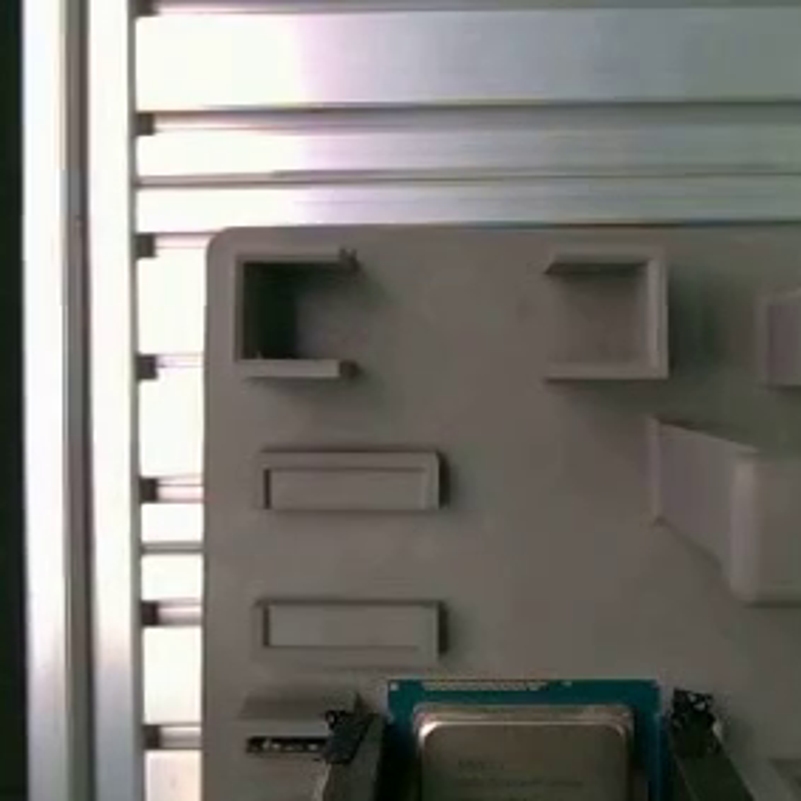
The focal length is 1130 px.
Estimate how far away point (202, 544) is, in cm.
36.6
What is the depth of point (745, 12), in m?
0.369
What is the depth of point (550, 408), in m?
0.357
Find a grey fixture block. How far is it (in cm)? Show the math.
Position in the image: (788, 525)
Opposite edges: (747, 600), (774, 458)
Size in the image = √((774 − 747)² + (600 − 458)²) = 145 px
Real size ≈ 2.8 cm
Depth = focal length × real size / size in the image = 1130 × 2.8 / 145 = 21.8 cm
